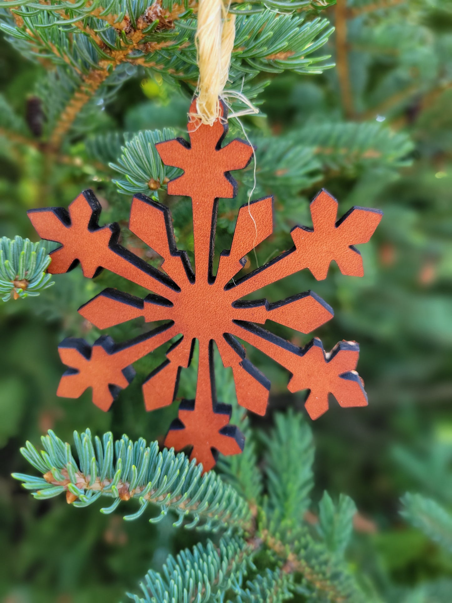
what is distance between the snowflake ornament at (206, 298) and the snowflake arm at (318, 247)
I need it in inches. 1.2 in
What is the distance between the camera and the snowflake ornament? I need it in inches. 6.1 in
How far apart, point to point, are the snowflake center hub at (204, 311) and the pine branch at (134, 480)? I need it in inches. 1.8 in
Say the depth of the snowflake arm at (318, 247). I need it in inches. 5.9 in
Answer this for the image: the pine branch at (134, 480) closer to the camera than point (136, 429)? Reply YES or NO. YES
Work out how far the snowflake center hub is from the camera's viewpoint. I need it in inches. 6.2 in
